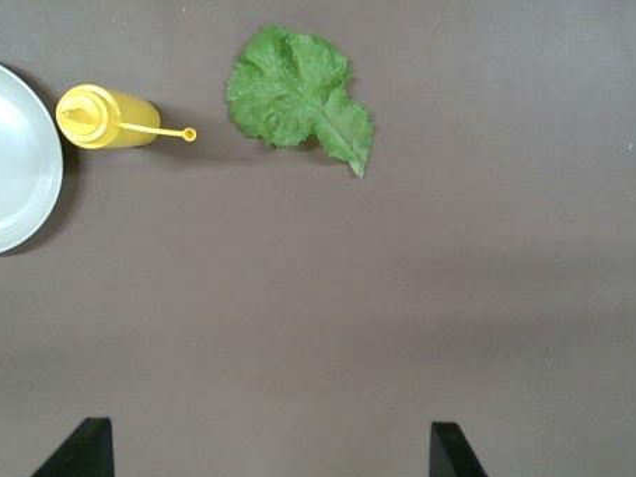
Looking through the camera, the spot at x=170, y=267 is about 57.2 centimetres away.
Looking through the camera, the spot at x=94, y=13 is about 52.0 centimetres away.
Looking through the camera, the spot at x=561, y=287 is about 60.0 centimetres away.
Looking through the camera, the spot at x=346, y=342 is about 59.9 centimetres away.
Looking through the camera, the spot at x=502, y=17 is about 54.1 centimetres away.
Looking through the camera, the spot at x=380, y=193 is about 56.9 centimetres away.
